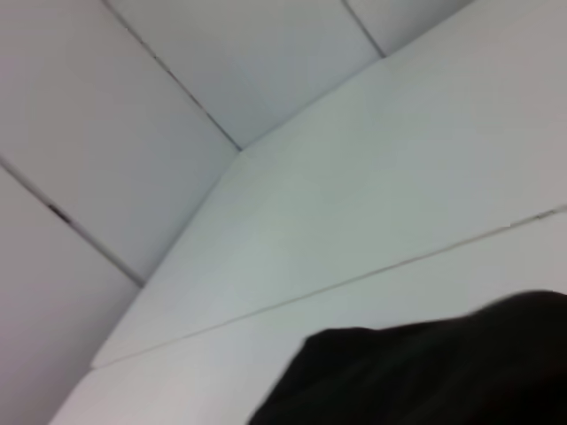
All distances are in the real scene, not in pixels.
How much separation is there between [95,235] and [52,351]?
203mm

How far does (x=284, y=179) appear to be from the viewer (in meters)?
0.846

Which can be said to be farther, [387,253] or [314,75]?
[314,75]

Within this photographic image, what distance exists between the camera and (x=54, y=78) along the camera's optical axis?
3.124ft

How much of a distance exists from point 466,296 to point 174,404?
0.324 metres

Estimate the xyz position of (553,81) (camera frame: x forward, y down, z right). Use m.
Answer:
(0.490, -0.120, 0.239)

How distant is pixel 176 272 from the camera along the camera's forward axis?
2.892 feet

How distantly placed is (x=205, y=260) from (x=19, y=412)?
354 mm

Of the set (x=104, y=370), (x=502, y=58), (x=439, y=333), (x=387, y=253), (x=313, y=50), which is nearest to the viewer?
(x=439, y=333)

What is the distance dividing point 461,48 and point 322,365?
51.4cm

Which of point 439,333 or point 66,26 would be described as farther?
point 66,26

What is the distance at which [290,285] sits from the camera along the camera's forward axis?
1.826 feet

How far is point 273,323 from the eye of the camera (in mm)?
521

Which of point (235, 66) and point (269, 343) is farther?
point (235, 66)

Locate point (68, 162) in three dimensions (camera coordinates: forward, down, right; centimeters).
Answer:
(93.4, -8.9, -38.0)

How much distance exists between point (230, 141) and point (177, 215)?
229mm

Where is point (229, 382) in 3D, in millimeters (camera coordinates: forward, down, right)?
(498, 155, -55)

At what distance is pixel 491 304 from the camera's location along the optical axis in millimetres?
328

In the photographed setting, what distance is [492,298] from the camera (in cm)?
34.3

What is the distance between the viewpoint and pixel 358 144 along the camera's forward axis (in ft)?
2.383

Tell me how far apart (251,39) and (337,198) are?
1.630 ft

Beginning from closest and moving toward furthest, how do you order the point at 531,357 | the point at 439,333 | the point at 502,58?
the point at 531,357 < the point at 439,333 < the point at 502,58

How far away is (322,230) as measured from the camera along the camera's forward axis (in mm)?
604
